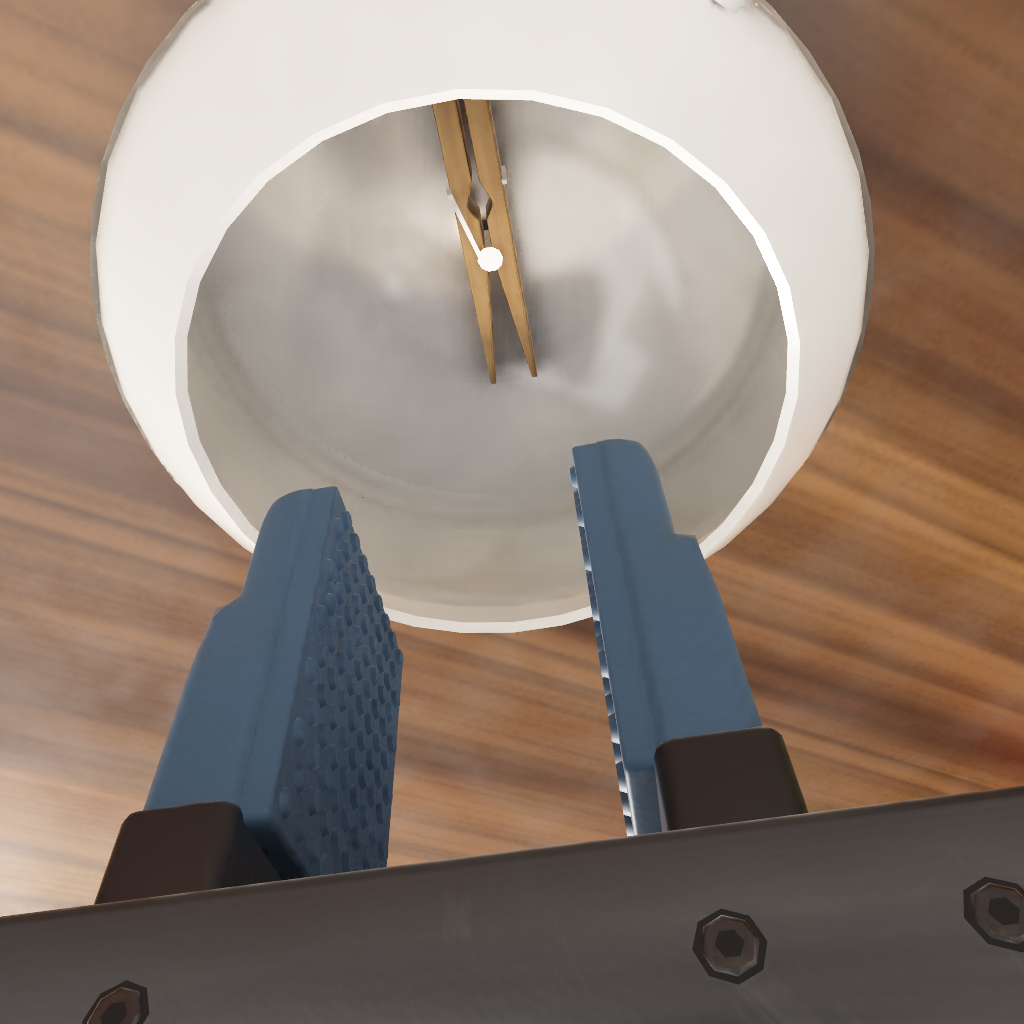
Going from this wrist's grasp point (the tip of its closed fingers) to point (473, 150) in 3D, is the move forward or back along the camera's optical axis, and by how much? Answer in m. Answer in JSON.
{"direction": "forward", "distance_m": 0.058}

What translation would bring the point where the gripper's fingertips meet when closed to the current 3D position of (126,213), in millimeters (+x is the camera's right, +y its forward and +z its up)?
(-54, 1, 54)

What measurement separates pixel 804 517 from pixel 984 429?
0.189 feet

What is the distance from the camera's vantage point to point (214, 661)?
0.315 feet

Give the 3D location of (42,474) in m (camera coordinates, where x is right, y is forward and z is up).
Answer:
(-0.140, 0.255, 0.011)

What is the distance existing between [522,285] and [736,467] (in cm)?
7.3

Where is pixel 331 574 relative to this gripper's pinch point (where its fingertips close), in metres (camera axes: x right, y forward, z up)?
(-0.018, -0.022, 0.000)

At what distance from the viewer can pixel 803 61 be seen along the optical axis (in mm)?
131

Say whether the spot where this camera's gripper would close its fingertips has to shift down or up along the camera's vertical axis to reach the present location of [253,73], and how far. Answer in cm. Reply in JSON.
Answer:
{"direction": "up", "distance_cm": 6.8}

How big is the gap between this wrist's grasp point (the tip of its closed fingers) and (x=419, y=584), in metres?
0.07

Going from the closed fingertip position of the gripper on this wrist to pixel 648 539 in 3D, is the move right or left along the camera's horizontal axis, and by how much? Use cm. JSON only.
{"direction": "right", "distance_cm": 2.1}

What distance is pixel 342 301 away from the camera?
0.22m

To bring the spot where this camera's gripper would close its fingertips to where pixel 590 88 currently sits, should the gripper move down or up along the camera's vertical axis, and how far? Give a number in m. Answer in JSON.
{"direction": "up", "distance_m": 0.063}

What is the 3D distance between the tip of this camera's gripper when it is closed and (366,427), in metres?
0.10

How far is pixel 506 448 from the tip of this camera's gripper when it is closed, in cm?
10.4

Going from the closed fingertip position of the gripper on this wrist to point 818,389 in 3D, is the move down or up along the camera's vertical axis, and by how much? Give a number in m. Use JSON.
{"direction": "up", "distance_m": 0.029}

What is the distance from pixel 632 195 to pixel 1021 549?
187mm

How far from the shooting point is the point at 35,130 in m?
0.20

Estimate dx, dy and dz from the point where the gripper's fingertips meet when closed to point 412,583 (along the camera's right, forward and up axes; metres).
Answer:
(-0.019, 0.072, -0.009)

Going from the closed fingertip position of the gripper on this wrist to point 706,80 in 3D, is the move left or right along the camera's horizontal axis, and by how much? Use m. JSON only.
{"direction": "right", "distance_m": 0.032}
